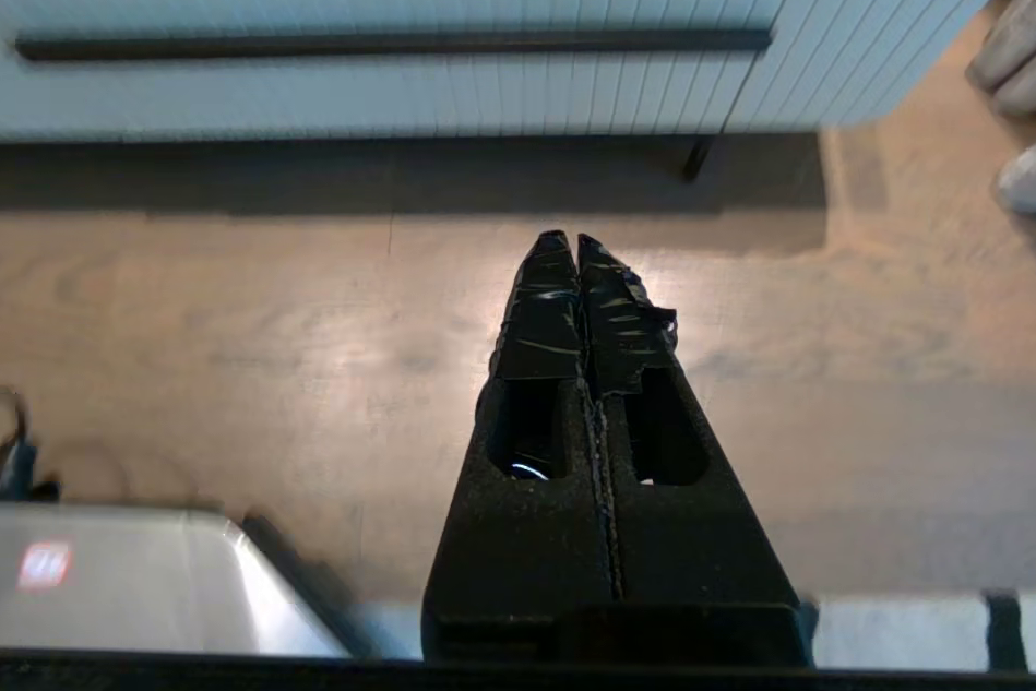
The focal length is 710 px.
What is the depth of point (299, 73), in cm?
59.5
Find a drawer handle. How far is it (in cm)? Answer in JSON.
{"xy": [394, 45], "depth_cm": 54.3}
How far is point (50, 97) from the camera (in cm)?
63.4
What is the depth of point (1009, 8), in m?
0.74
